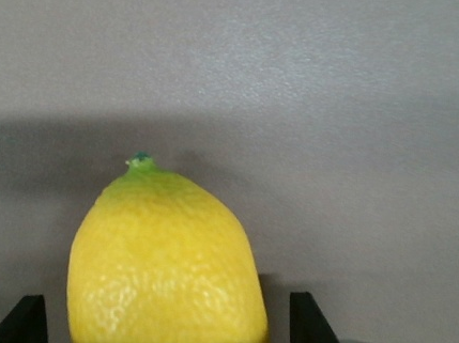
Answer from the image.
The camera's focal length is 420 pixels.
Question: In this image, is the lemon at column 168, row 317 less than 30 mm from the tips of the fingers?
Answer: no

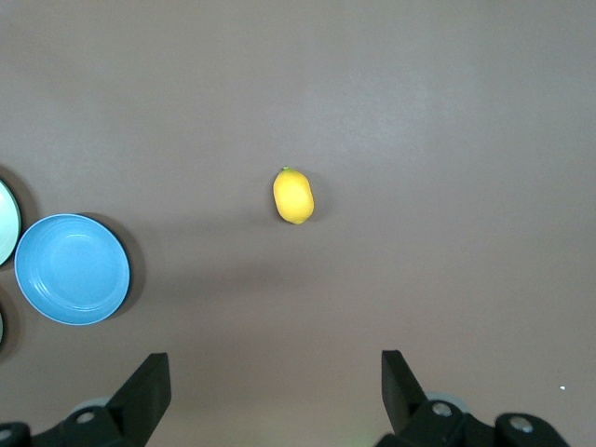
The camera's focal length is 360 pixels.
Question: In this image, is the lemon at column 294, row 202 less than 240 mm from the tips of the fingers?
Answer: no

